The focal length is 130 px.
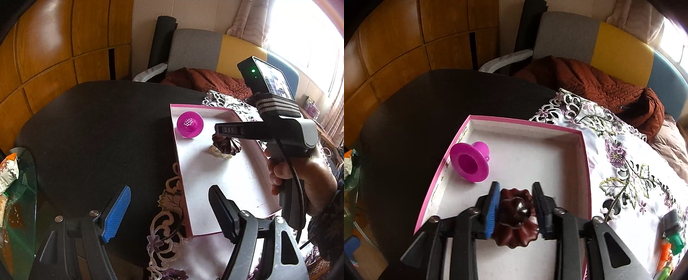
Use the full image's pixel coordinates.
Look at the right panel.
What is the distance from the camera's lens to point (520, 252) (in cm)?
11.8

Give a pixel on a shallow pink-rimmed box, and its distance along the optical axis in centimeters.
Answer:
(578, 138), 18.8 centimeters

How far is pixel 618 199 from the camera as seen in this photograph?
0.496 feet

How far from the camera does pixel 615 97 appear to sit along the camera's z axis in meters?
0.395

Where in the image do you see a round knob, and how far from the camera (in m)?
(516, 217), 0.086 m

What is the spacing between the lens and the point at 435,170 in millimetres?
183

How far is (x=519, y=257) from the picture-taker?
115 millimetres

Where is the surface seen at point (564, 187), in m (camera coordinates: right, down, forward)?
(0.068, 0.049, 0.166)

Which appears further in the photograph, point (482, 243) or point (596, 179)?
point (596, 179)

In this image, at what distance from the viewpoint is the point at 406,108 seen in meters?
0.299

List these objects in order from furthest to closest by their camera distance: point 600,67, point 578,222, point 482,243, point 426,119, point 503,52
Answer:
point 503,52, point 600,67, point 426,119, point 482,243, point 578,222

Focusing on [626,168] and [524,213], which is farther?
[626,168]

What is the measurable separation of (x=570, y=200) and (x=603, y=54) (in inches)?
31.70

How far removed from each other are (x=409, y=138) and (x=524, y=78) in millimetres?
556

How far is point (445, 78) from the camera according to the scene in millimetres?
401

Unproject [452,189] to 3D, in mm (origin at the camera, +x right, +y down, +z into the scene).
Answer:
(-87, 53, 163)

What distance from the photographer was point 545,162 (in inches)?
7.43

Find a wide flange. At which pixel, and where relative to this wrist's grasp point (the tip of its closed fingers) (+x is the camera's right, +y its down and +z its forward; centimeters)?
[471, 164], offset (-5.7, -2.0, 3.2)

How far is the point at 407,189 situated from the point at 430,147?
0.089 meters

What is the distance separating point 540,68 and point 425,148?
2.044 ft
